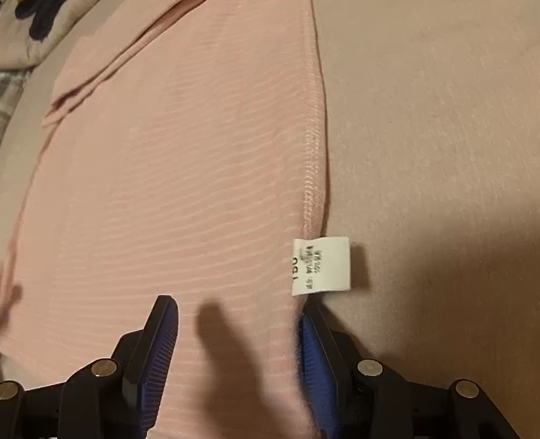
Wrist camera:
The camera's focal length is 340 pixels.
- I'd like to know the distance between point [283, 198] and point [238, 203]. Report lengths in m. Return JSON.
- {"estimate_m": 0.023}
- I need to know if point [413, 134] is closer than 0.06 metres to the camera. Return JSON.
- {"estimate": false}
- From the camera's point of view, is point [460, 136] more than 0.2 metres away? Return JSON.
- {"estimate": false}
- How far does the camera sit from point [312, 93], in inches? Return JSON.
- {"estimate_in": 5.6}
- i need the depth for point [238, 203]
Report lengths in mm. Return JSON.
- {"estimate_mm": 144}
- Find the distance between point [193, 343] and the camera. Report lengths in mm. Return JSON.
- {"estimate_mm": 131}
